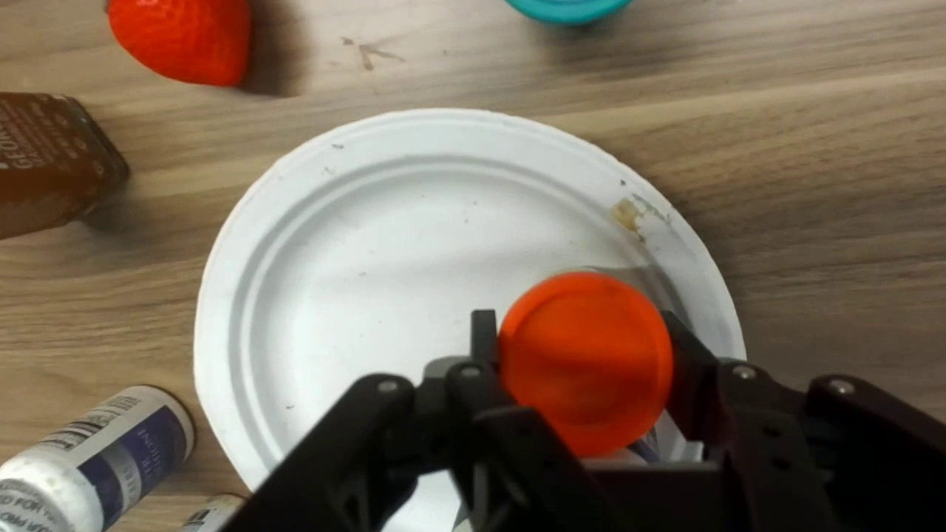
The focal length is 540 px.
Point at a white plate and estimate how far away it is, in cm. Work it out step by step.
Pixel: (431, 205)
Edges: (195, 334), (672, 207)
Size in the image = sqrt((672 - 195)**2 + (334 - 207)**2) = 494 px
Actual size ~ 19.2 cm
Depth = focal length * actual size / size in the image = 540 * 19.2 / 494 = 21.0 cm
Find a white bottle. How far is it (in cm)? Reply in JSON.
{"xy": [97, 464], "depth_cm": 21.8}
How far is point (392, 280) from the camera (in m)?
0.221
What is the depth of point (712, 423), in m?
0.124
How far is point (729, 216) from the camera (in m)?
0.191
